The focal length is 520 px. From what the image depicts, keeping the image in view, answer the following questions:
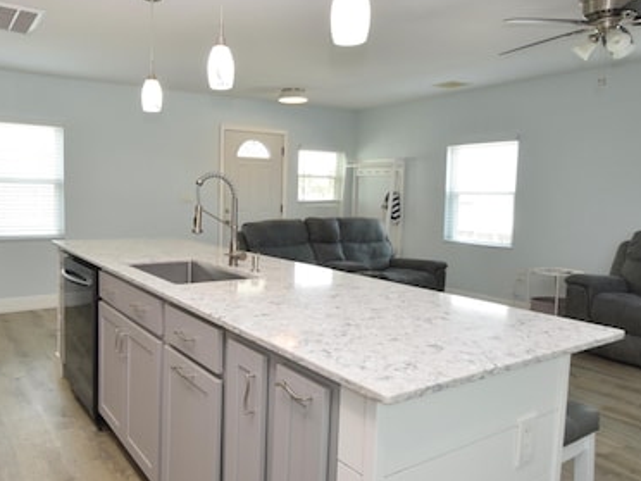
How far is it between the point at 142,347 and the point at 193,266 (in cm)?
76

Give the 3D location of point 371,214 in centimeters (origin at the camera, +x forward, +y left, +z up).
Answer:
(753, -67, 38)

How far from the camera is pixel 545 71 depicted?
542 cm

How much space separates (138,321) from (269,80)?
386cm

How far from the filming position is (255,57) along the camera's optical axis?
4.42 metres

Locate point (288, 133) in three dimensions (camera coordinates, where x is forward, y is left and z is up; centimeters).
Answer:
(710, 47, 148)

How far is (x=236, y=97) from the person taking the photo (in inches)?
254

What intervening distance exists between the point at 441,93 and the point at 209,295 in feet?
17.8

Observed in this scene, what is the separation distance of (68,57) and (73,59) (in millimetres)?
61

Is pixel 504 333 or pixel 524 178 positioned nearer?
pixel 504 333

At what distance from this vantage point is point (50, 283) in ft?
16.9

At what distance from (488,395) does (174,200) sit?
5.18m

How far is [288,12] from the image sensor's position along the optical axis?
3.29 m

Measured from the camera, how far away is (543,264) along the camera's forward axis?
19.0 ft

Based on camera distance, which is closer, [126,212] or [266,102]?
[126,212]

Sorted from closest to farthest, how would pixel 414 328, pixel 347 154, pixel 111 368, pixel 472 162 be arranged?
pixel 414 328 → pixel 111 368 → pixel 472 162 → pixel 347 154

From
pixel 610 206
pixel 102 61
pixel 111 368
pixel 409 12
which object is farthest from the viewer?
pixel 610 206

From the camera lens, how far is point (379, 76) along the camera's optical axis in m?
5.36

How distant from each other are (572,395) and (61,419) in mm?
3210

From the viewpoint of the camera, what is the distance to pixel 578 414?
72.3 inches

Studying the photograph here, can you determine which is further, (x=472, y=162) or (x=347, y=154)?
(x=347, y=154)

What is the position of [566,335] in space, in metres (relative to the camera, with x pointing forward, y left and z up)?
(1.62, -0.68, -0.27)

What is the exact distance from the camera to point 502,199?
6.17 metres
